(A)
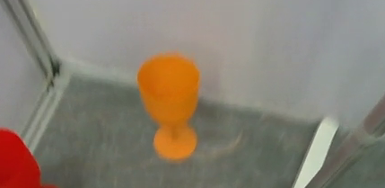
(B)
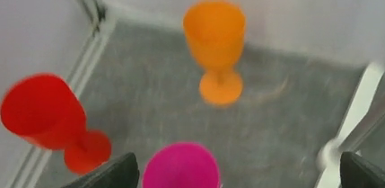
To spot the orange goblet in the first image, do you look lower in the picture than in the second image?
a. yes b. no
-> a
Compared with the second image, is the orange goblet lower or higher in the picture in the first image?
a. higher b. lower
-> b
